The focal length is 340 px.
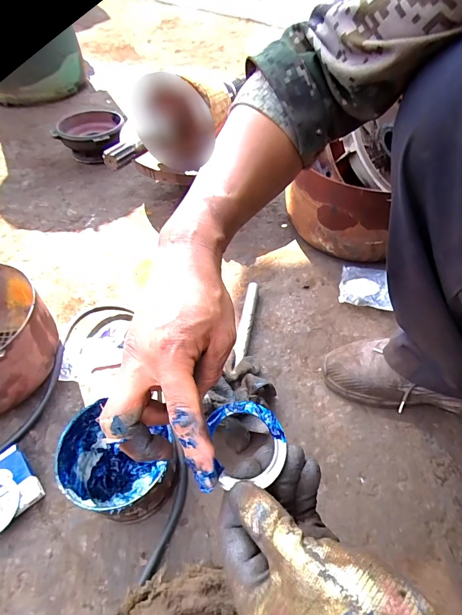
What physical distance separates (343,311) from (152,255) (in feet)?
1.305

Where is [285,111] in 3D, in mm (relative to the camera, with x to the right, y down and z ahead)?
(46, -167, 292)

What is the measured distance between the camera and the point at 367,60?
0.247 meters

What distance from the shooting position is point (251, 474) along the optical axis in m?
0.241

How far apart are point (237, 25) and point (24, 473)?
171.2 centimetres

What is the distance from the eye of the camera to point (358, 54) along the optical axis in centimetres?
24.8

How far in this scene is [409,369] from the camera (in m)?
0.465

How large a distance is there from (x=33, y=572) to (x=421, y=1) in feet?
1.992

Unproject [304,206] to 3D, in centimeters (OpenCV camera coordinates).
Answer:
(13.9, -19.0, 64.5)

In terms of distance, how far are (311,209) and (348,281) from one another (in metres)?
0.150

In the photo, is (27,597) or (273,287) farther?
(273,287)

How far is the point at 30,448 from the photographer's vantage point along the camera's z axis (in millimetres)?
463

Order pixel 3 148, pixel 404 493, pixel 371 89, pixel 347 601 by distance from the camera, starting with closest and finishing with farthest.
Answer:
1. pixel 347 601
2. pixel 371 89
3. pixel 404 493
4. pixel 3 148

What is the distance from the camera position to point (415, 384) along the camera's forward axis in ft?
1.556

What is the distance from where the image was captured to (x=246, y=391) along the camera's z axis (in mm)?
476

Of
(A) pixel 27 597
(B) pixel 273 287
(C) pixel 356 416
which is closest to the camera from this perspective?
(A) pixel 27 597

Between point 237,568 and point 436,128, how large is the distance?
0.311m

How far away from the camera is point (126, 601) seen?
0.313 m

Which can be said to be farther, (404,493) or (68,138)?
(68,138)

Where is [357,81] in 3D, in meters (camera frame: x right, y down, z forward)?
(0.094, -0.169, 0.257)

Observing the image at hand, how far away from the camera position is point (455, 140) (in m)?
0.223

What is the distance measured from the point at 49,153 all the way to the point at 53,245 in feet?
1.482

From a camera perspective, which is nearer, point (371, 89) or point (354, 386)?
point (371, 89)
